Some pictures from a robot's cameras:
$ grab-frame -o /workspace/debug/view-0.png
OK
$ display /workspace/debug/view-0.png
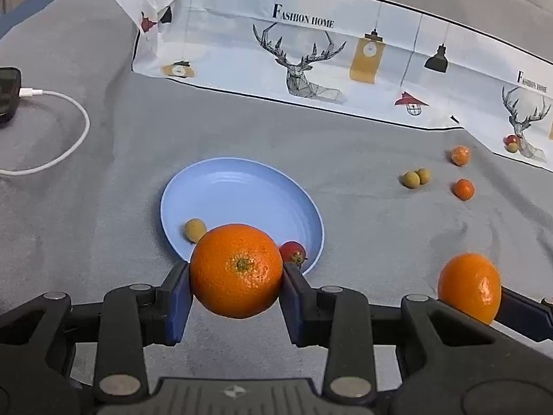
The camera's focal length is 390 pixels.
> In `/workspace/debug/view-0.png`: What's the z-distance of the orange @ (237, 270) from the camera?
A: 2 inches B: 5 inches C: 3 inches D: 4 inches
B
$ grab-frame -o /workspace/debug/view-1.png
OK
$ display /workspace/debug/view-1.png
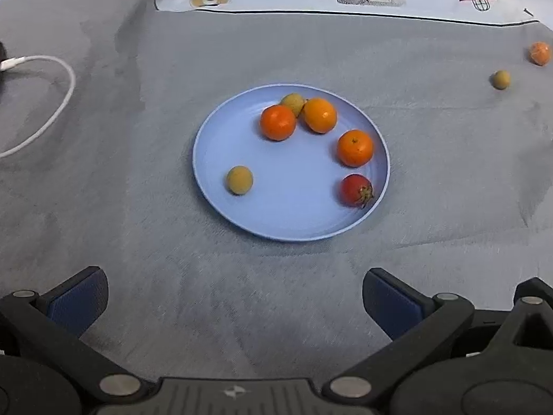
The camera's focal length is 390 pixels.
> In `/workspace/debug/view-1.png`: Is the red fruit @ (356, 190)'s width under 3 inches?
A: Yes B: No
A
